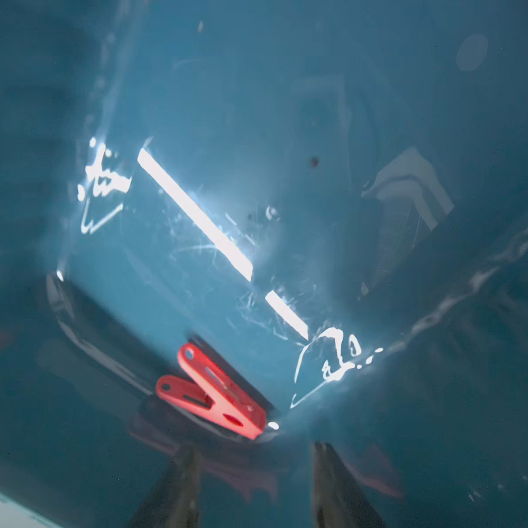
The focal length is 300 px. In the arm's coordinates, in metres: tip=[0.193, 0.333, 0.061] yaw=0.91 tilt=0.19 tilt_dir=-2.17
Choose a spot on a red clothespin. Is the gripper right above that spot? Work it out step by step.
Red clothespin: at (211, 398)
Spot straight below the gripper: (278, 348)
Error right in the image ~ -0.029 m
Error up in the image ~ -0.025 m
Image right, in the arm's axes = (cos(yaw), sin(yaw)) = (cos(0.91), sin(0.91)) = (0.614, 0.790)
Image up, in the arm's axes = (-sin(yaw), cos(yaw)) = (-0.790, 0.614)
Move = error right * image right + error up * image up = -0.029 * (0.614, 0.790) + (-0.025) * (-0.790, 0.614) = (0.002, -0.038) m
New position = tip + move = (0.193, 0.333) + (0.002, -0.038) = (0.195, 0.295) m
Length of the move = sqrt(0.002**2 + (-0.038)**2) = 0.038 m
Lined up (within 0.02 m)? 0.038 >= 0.02, so no
